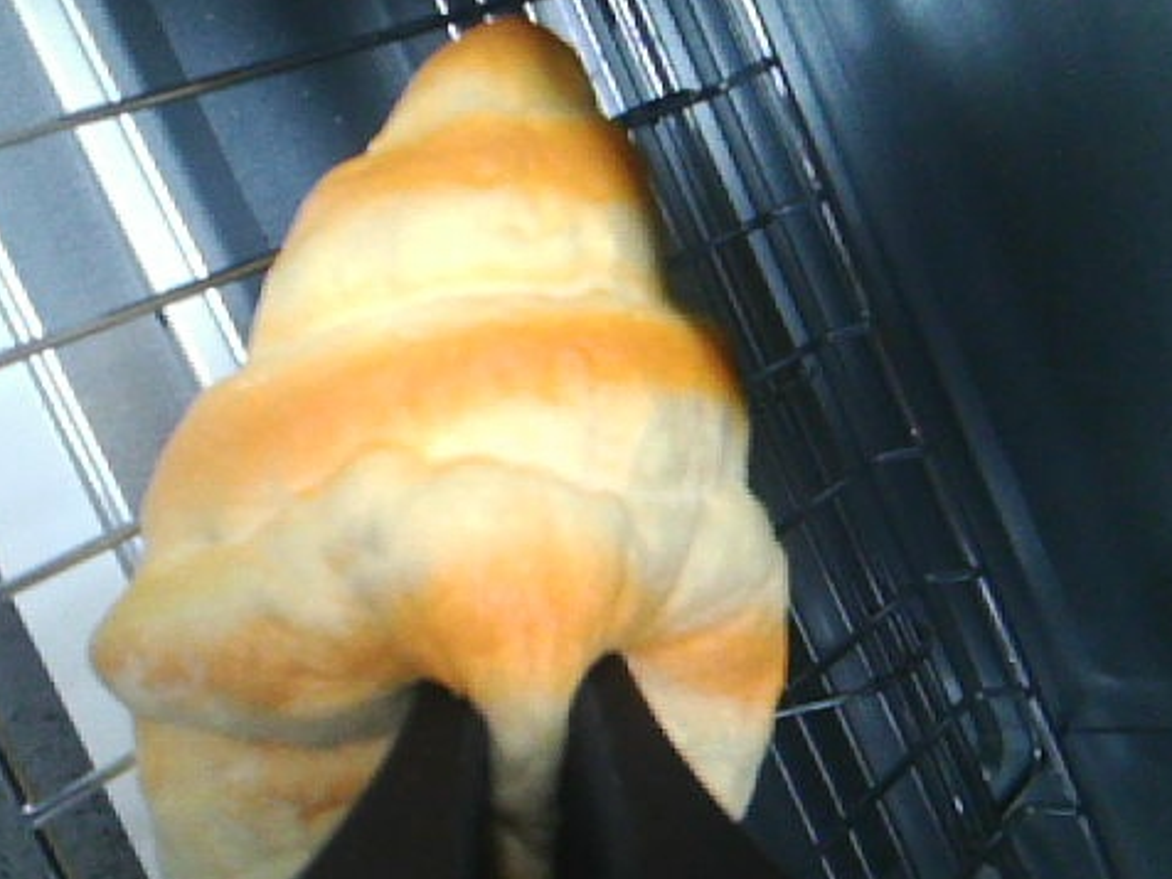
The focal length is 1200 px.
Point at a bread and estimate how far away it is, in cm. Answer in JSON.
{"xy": [466, 471], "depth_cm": 10.6}
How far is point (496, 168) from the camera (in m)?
0.13
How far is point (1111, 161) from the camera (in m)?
0.23
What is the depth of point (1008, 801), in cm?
27.8
